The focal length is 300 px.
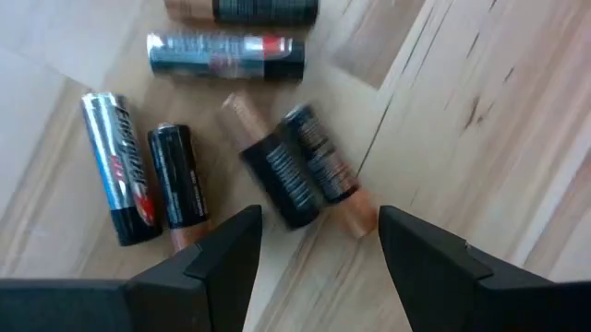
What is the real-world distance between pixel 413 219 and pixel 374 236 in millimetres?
29

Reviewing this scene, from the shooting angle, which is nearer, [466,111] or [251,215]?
[251,215]

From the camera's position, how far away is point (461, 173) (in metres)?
0.12

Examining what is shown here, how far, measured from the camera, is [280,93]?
0.363 feet

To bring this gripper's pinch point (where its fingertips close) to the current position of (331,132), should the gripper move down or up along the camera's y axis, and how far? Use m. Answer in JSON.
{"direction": "up", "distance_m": 0.033}

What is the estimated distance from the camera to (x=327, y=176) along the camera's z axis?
0.352ft

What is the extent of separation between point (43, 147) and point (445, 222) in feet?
0.51

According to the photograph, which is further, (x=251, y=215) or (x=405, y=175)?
(x=405, y=175)

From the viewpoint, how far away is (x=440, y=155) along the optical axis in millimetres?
118

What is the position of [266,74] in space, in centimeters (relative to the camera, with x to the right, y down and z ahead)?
(-1.1, -3.2, 10.2)

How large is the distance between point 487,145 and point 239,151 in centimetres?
9.8

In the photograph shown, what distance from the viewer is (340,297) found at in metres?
0.12

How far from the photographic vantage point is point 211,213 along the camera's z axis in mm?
113

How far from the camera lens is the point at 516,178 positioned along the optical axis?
122 millimetres

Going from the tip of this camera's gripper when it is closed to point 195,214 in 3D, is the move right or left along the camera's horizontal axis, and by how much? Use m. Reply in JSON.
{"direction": "left", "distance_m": 0.045}

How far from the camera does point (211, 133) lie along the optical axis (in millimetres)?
110

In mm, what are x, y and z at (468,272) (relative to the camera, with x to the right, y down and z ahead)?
(35, 21, 61)

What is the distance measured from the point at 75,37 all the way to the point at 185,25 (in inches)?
1.52

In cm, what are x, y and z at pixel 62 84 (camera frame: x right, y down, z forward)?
(-8.3, -3.0, 10.5)

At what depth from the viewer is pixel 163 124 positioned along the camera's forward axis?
10.6cm

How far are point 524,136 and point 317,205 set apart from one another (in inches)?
3.53

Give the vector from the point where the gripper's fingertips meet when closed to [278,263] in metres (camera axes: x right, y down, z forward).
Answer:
(-0.017, 0.018, 0.007)

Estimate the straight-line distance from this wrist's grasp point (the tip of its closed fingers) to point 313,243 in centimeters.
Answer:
1.3

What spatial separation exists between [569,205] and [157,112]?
169 mm
